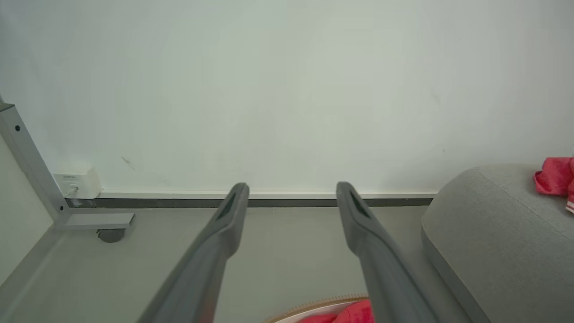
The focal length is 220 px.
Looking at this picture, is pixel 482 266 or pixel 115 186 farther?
pixel 115 186

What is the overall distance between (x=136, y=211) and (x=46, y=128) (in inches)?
12.69

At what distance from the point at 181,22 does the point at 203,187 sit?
1.477 feet

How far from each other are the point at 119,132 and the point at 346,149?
0.66 m

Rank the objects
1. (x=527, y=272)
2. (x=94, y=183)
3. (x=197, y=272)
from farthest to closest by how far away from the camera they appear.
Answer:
(x=94, y=183) → (x=527, y=272) → (x=197, y=272)

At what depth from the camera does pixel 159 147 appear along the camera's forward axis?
0.61 metres

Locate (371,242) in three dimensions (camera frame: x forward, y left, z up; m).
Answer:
(0.076, -0.029, -0.025)

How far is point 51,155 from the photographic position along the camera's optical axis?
1.908ft

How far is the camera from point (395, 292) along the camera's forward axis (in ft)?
0.20

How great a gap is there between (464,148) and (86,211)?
4.051ft

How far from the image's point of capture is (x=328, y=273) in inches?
23.64

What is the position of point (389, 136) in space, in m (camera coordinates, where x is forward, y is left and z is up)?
(0.690, -0.323, 0.114)

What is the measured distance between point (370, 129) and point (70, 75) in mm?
794

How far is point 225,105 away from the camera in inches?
22.56

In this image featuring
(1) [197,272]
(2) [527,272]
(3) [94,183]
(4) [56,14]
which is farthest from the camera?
(3) [94,183]

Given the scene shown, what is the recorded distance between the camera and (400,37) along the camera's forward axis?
531 millimetres

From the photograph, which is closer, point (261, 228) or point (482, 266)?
point (482, 266)

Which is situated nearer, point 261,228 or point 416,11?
point 416,11

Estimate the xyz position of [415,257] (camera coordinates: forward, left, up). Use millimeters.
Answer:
(667, -395, -266)

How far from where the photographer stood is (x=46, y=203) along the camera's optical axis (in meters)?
0.50

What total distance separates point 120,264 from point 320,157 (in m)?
0.63

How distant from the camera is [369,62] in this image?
55.8 centimetres

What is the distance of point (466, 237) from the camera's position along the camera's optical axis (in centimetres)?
49.2
